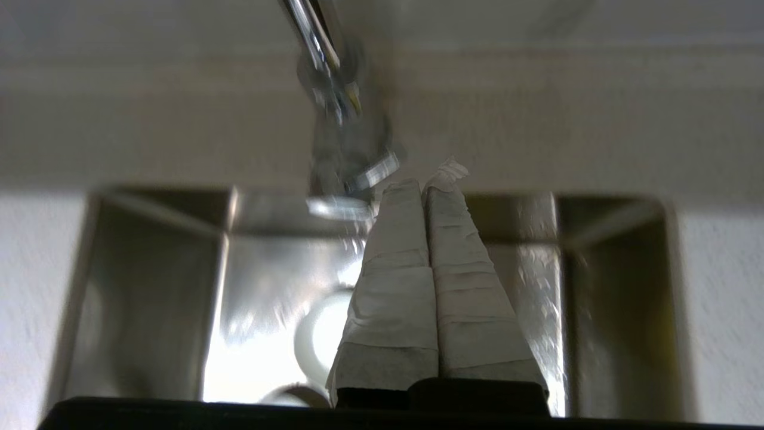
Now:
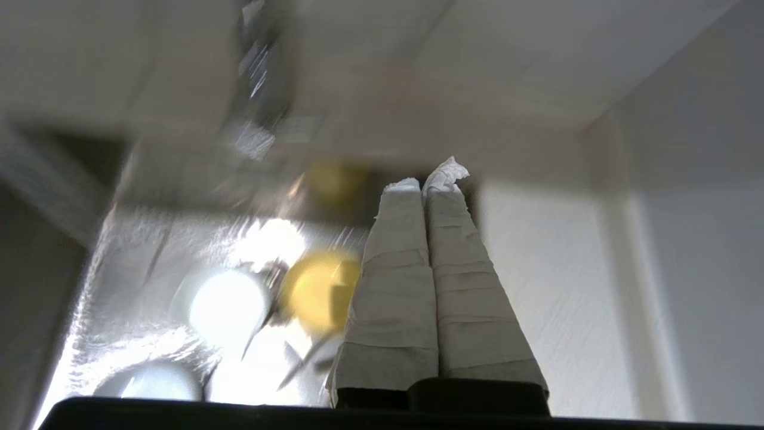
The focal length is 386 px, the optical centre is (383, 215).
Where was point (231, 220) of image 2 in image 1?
[342, 240]
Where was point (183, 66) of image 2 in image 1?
[262, 94]
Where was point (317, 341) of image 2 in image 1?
hidden
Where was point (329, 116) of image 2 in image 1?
[443, 133]
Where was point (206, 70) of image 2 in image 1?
[288, 94]
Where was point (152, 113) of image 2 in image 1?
[236, 162]
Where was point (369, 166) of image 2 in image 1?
[504, 197]
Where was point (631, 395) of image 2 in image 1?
out of view
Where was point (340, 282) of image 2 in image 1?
hidden
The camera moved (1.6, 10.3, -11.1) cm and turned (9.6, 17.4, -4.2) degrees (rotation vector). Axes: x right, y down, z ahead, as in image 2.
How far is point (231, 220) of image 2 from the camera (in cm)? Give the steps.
Match in image 1: (342, 240)
Lens distortion: small
With the camera's turn undone = (342, 240) rotated by (-9.6, -17.4, 4.2) degrees = (208, 304)
Shift in y = 304 - 220 = 84 px
Pixels from centre = 304 - 215 = 89 px
Depth = (focal length * move down - pixels from centre * move ahead) / shift = (386 * 10.3 - 89 * (-11.1)) / 84 = (3975.8 - (-987.9)) / 84 = 4963.7 / 84 = 59.1 cm
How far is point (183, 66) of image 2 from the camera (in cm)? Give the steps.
Match in image 1: (262, 94)
Lens distortion: small
With the camera's turn undone = (262, 94) rotated by (-9.6, -17.4, 4.2) degrees = (132, 136)
Shift in y = 136 - 66 = 70 px
Pixels from centre = 136 - 215 = -79 px
Depth = (focal length * move down - pixels from centre * move ahead) / shift = (386 * 10.3 - (-79) * (-11.1)) / 70 = (3975.8 - 876.9) / 70 = 3098.9 / 70 = 44.3 cm
